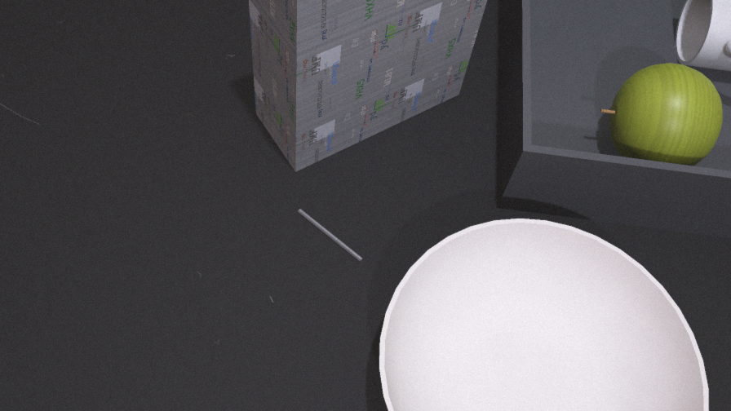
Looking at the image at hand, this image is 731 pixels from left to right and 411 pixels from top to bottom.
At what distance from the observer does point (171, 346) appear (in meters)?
0.49

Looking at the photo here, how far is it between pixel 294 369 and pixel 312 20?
8.61 inches

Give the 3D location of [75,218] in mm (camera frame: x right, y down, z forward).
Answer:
(-202, 9, 534)

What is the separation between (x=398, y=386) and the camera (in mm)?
458

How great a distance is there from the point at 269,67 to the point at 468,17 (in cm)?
14.2

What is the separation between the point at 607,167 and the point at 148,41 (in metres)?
0.37

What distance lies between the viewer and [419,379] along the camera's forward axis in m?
0.48

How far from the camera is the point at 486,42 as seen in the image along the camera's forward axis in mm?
649

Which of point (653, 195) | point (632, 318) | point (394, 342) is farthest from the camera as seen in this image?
point (653, 195)

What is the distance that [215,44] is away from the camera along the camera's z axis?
0.62 meters

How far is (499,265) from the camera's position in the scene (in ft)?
1.68

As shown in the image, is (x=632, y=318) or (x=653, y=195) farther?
(x=653, y=195)

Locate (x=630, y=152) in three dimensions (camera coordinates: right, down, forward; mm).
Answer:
(192, -38, 556)

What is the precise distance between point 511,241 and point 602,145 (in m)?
0.15

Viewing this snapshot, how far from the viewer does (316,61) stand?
0.47 meters

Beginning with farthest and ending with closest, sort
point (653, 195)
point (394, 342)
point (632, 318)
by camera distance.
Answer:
1. point (653, 195)
2. point (632, 318)
3. point (394, 342)

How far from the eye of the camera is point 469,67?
2.078 ft

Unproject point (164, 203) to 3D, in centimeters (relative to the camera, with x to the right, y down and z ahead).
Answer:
(-14.3, -0.1, 54.6)

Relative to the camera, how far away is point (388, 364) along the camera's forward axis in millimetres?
451

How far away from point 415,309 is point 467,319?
45 mm

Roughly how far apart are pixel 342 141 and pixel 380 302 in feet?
0.41

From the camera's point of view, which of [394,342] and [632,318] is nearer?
[394,342]
